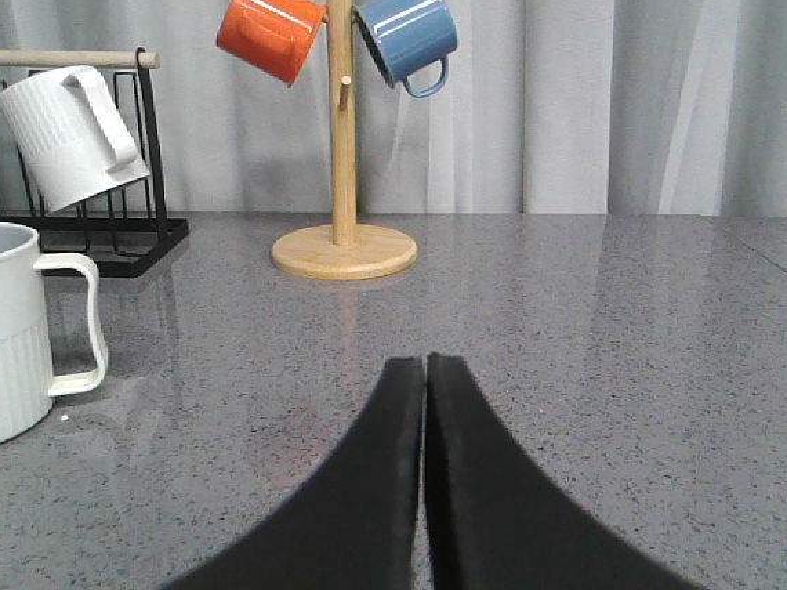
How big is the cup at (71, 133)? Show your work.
Real size: about 9.8 cm
Opposite edges: (44, 72), (98, 193)
Size in pixels = sqrt((98 - 44)^2 + (193 - 72)^2) = 133 px
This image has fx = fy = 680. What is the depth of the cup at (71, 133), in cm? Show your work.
Depth = focal length * real size / size in pixels = 680 * 9.8 / 133 = 50.1 cm
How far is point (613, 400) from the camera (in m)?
0.397
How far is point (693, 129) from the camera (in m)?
0.753
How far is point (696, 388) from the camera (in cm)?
41.1
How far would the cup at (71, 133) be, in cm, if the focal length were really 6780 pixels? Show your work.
Depth = focal length * real size / size in pixels = 6780 * 9.8 / 133 = 499.6 cm
